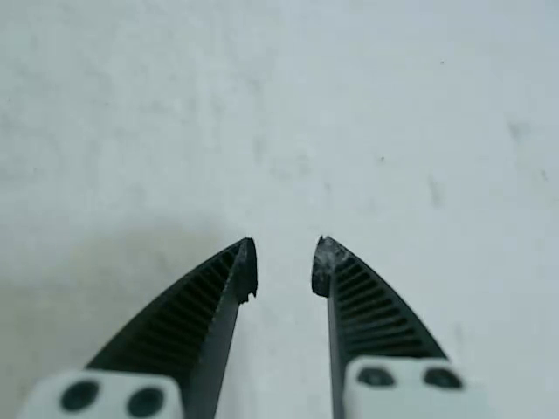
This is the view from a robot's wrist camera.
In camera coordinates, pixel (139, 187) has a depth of 16 centimeters.
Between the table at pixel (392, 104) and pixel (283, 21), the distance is 7 centimeters.
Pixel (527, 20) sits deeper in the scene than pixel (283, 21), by 7 centimeters.
